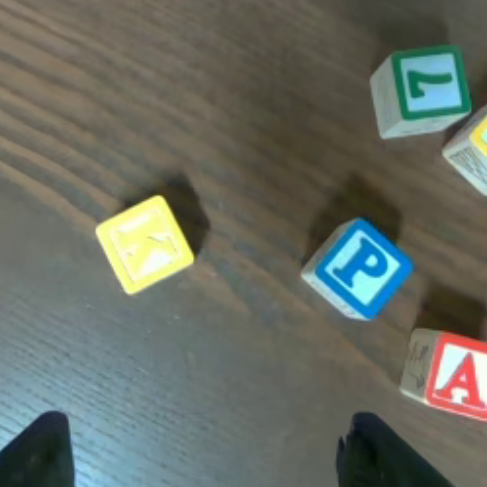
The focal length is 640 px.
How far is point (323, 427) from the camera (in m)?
0.274
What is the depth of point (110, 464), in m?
0.270
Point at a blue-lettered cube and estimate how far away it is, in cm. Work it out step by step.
Position in the image: (360, 266)
Edge pixels: (326, 243), (390, 298)
Span in pixels = √((390 − 326)² + (298 − 243)²) = 84 px
Actual span ≈ 3.3 cm
Distance = focal length × actual span / span in pixels = 640 × 3.3 / 84 = 25.1 cm
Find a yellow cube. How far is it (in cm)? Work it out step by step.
Position in the image: (147, 251)
Edge pixels: (127, 209), (162, 279)
Span in pixels = √((162 − 127)² + (279 − 209)²) = 78 px
Actual span ≈ 3.1 cm
Distance = focal length × actual span / span in pixels = 640 × 3.1 / 78 = 25.4 cm
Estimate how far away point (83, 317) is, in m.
0.276
